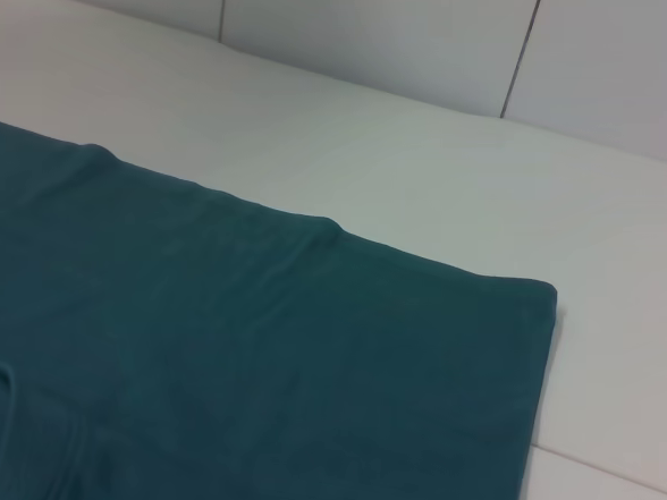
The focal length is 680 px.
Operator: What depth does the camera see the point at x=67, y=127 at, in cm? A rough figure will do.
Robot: 59 centimetres
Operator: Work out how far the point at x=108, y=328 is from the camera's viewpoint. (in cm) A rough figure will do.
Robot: 35 centimetres
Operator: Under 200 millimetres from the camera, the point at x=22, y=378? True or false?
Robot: False
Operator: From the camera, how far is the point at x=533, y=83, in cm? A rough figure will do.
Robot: 87 centimetres
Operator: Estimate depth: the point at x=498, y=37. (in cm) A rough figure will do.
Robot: 86 centimetres
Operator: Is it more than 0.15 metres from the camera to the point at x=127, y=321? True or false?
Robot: True
